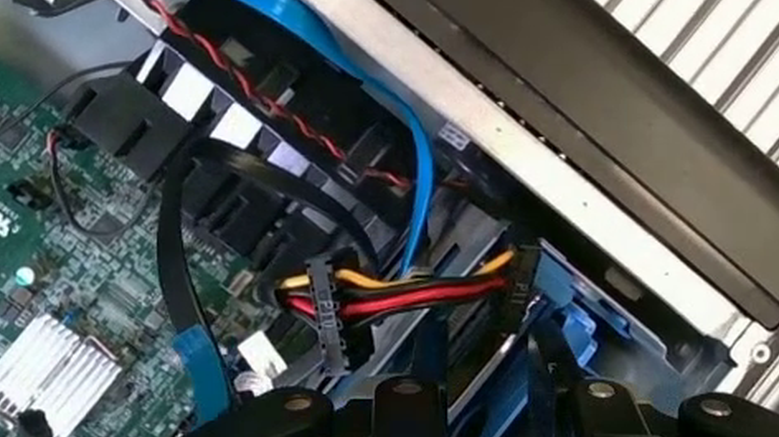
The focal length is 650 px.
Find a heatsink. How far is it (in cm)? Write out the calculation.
Position in the image: (55, 371)
Endpoints: (9, 348), (88, 412)
Size in the image = √((88 - 9)² + (412 - 348)²) = 102 px
True size ≈ 4.4 cm
Distance = focal length × true size / size in the image = 650 × 4.4 / 102 = 28.0 cm
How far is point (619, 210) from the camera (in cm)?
16.3
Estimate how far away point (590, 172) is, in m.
0.161
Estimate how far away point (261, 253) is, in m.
0.231
